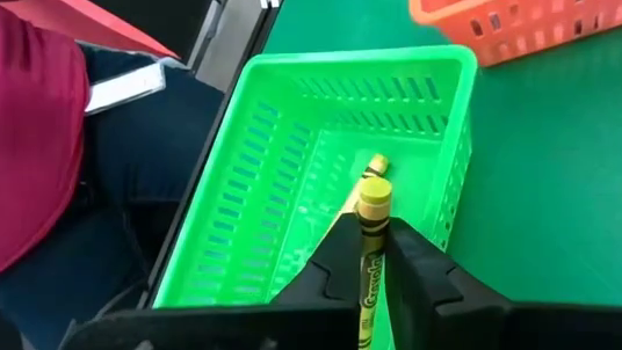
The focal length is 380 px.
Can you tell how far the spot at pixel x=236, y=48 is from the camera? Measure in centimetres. about 168 cm
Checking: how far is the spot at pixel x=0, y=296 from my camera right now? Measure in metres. about 0.55 m
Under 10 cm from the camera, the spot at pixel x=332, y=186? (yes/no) no
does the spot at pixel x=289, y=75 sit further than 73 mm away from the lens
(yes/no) yes
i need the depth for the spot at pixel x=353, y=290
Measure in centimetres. about 7 cm
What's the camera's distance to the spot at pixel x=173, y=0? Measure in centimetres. about 173 cm
